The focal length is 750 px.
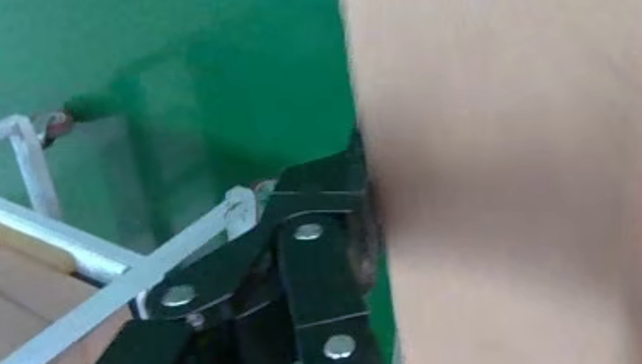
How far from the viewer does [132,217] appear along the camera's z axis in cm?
221.1

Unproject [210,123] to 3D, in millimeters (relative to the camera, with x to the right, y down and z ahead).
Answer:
(-237, -135, 1741)

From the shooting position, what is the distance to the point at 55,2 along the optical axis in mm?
1834

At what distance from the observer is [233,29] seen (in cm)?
151.8

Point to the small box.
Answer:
[518,41]

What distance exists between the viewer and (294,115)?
5.078ft

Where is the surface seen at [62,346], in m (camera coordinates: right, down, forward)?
(-0.353, 0.226, 1.147)

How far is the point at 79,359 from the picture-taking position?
1.20 m

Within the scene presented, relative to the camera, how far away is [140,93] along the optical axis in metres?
1.84

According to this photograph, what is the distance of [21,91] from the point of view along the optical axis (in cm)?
217.5

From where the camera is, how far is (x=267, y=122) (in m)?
1.62
